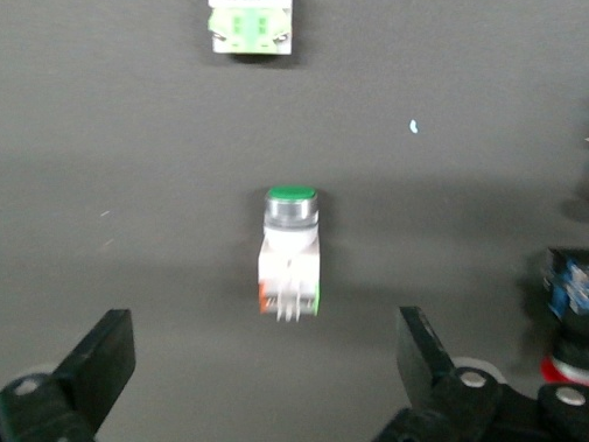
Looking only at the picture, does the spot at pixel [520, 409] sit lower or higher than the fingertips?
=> lower
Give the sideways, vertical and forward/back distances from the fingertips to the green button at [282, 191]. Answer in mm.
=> right 4, then up 43, then forward 72
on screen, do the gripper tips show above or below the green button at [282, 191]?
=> below
